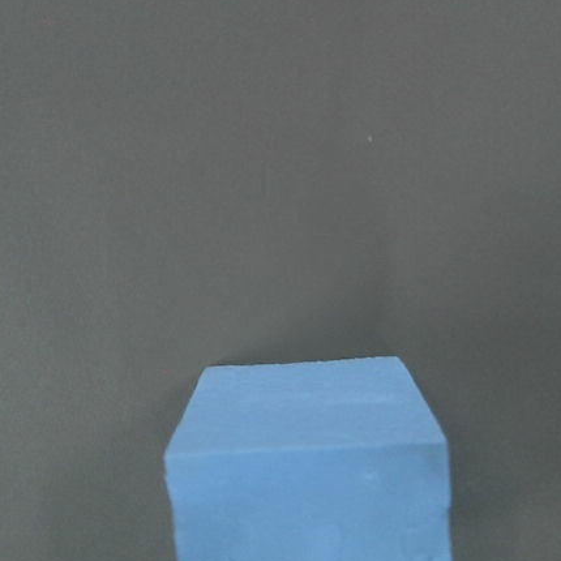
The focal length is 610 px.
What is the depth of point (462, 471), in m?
0.186
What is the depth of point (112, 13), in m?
0.172
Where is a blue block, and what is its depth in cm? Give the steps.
Position in the image: (303, 463)
Endpoints: (165, 462), (448, 462)
Size in pixels = 448 − 165 = 283 px
Real size ≈ 5.5 cm
Distance = focal length × real size ÷ size in pixels = 610 × 5.5 ÷ 283 = 11.9 cm
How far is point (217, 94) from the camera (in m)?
0.174
